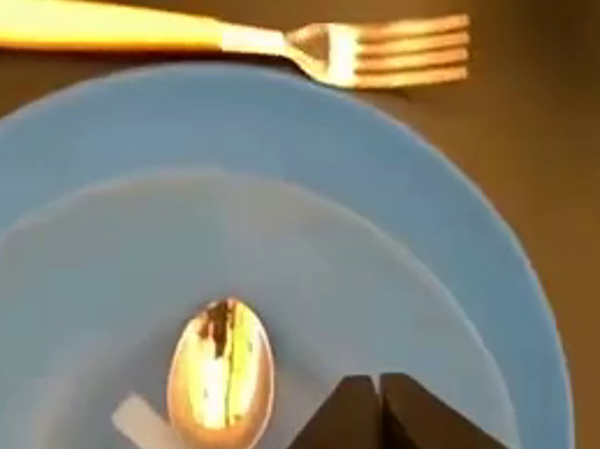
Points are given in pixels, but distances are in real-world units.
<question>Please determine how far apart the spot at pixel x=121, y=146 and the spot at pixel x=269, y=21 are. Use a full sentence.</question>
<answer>From the spot at pixel x=121, y=146 to the spot at pixel x=269, y=21 it is 0.08 m.</answer>
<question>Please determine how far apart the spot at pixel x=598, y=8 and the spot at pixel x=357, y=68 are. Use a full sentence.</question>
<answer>From the spot at pixel x=598, y=8 to the spot at pixel x=357, y=68 it is 0.10 m.</answer>
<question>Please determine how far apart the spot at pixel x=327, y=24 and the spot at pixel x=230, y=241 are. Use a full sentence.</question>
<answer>From the spot at pixel x=327, y=24 to the spot at pixel x=230, y=241 it is 0.10 m.</answer>
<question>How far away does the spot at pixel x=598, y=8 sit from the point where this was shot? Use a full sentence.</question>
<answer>Relative to the camera, the spot at pixel x=598, y=8 sits at a depth of 0.30 m.</answer>
